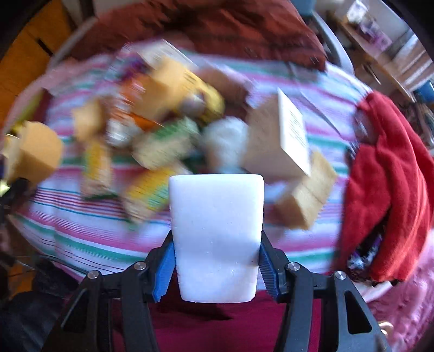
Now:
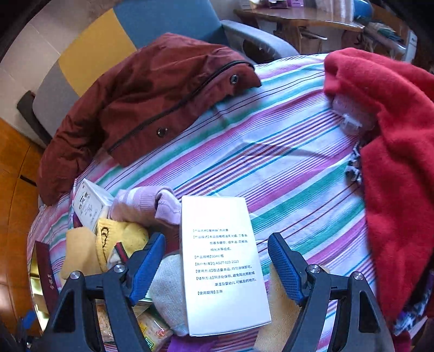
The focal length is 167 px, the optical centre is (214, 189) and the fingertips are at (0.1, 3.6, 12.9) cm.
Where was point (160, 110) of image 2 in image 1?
[256, 40]
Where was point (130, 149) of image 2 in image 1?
[217, 46]
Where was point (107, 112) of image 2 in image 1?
[217, 13]
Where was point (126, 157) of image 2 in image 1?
[208, 48]
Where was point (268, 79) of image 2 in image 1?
[329, 74]
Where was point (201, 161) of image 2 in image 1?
[268, 85]
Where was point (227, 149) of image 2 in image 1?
[289, 89]
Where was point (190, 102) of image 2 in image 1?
[277, 50]
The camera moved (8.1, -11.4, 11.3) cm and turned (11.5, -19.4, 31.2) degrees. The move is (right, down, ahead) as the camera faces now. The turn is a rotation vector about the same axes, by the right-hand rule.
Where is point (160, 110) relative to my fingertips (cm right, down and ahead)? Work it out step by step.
Match in image 1: (256, 40)
Lens distortion: too large to triangulate
Depth by eye ~ 20.8 cm
Right of the camera ~ -7.5 cm
Down from the camera ~ -11.0 cm
From the fingertips = (right, down, depth) - fingertips = (-7.5, -11.0, 20.8) - (0.1, 3.6, 12.9) = (-7.6, -14.6, 7.9) cm
Between the fingers? no
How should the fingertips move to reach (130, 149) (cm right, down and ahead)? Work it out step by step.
Match in image 1: (217, 46)
Lens distortion: too large to triangulate
Depth by eye ~ 22.1 cm
Right of the camera ~ -12.4 cm
Down from the camera ~ -5.9 cm
From the fingertips = (right, down, depth) - fingertips = (-12.4, -5.9, 22.1) - (0.1, 3.6, 12.9) = (-12.5, -9.5, 9.2) cm
Between the fingers? no
